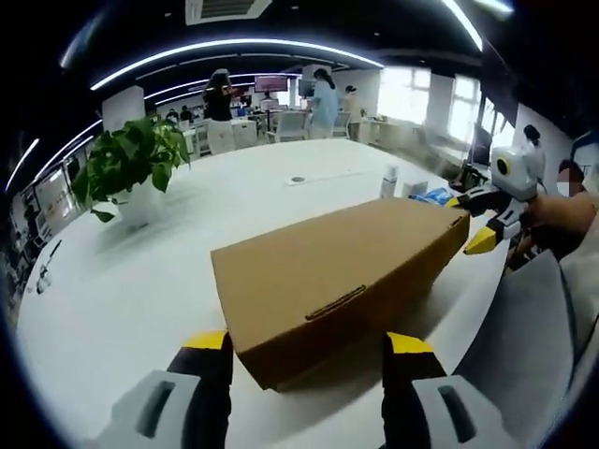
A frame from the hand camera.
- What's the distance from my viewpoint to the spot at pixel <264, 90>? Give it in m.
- The spot at pixel <264, 90> sits about 2.417 m away.
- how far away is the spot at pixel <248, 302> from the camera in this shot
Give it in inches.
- Roughly 4.1 in from the viewpoint.
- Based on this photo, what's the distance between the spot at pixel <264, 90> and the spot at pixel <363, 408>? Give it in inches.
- Close to 140.7 in.
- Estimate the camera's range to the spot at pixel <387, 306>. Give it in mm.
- The depth is 131 mm.
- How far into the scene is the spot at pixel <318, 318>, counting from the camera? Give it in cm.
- I'd estimate 8.7 cm.
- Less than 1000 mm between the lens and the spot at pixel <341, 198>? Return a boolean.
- True
